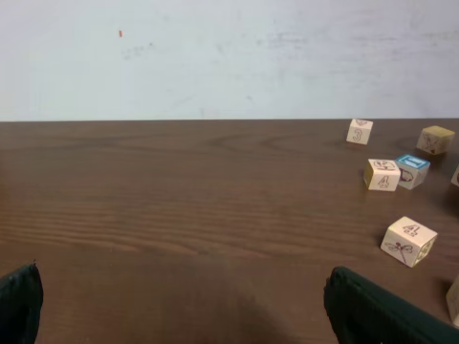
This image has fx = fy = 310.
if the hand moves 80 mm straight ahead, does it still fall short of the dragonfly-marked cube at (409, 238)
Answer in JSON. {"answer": true}
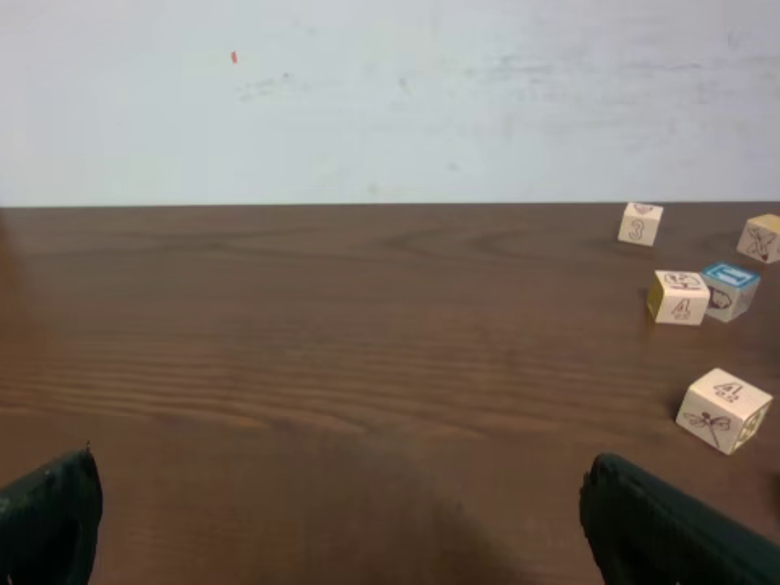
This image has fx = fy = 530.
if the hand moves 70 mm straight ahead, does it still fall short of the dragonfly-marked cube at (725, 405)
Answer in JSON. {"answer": true}
